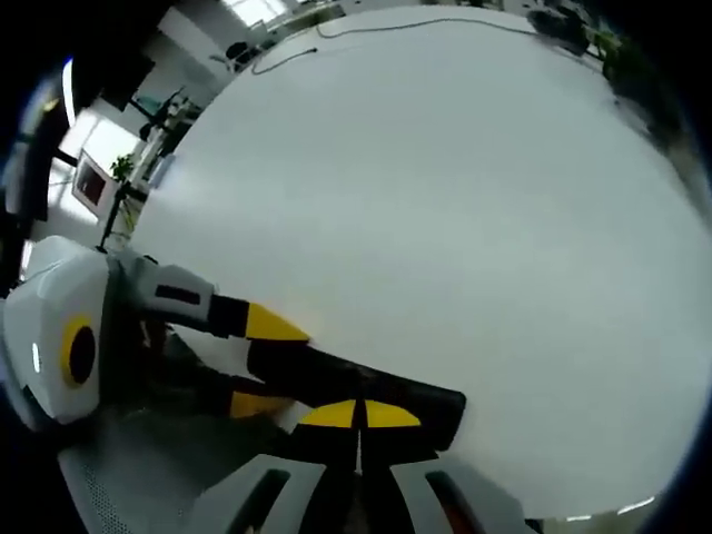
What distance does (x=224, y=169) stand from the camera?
27.1cm

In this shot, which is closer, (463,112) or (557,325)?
(557,325)

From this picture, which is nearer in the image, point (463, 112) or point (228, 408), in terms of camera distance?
point (228, 408)

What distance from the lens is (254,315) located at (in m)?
0.12

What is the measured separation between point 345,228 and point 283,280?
6.3 centimetres

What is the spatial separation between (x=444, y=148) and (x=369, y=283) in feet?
0.41

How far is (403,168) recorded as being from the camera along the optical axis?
0.537 feet

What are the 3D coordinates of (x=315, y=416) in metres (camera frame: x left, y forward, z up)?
(0.017, 0.084, -0.052)

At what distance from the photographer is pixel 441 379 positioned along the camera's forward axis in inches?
4.88

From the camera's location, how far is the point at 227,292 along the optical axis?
0.664 feet

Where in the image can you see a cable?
(367, 30)

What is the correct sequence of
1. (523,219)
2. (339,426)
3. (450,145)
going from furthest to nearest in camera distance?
(450,145)
(523,219)
(339,426)

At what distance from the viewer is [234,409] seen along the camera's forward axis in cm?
11.3

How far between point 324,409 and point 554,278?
5.93 inches

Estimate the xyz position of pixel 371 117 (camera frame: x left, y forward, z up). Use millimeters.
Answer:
(-14, 191, 172)

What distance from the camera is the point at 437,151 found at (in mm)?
156

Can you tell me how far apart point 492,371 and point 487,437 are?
43mm

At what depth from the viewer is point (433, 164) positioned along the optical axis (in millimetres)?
155
